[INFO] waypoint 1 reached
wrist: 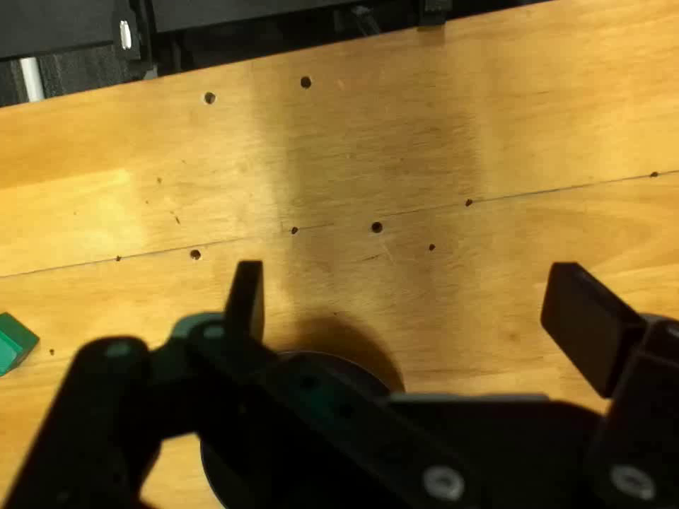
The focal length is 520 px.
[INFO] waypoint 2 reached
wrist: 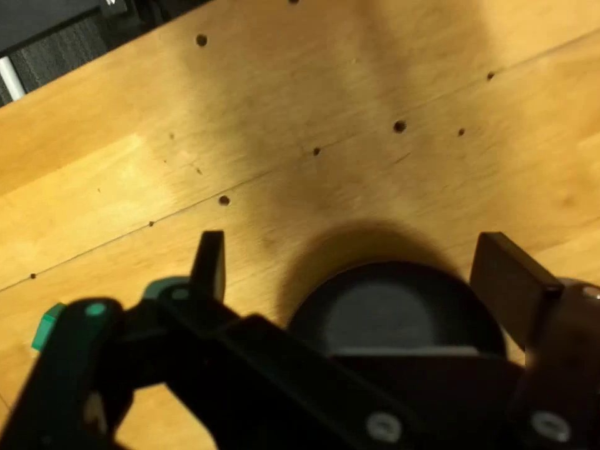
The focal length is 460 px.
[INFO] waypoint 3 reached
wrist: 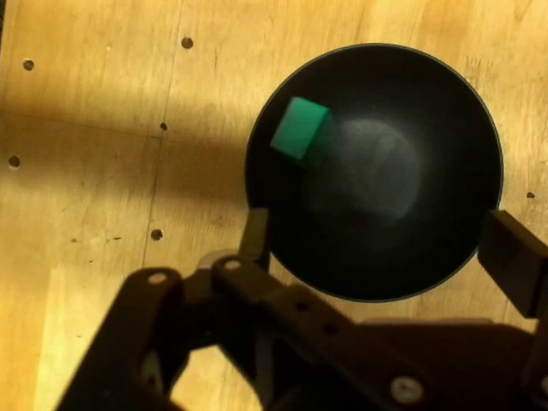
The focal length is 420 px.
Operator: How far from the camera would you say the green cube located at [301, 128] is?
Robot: Approximately 0.284 metres.
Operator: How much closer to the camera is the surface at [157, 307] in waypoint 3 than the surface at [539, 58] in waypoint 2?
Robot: 0.254 metres.
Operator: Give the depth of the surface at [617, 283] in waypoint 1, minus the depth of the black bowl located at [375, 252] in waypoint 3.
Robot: 0.107 metres.
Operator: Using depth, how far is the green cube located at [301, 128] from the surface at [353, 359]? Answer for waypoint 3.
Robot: Approximately 0.226 metres.
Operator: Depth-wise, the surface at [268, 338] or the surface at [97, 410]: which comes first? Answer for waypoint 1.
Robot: The surface at [97, 410].
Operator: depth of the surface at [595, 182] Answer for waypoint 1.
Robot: Approximately 0.412 metres.
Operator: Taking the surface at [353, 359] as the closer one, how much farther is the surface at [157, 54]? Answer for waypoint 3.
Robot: Approximately 0.286 metres.
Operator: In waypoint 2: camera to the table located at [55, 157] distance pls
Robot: Approximately 0.371 metres.
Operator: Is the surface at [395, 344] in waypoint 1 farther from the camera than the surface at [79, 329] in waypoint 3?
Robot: Yep.
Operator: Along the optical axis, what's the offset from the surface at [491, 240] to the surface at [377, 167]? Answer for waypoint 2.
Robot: Approximately 0.214 metres.
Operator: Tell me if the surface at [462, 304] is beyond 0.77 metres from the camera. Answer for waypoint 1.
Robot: Nope.
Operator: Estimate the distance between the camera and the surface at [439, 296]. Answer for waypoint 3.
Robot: Approximately 0.342 metres.
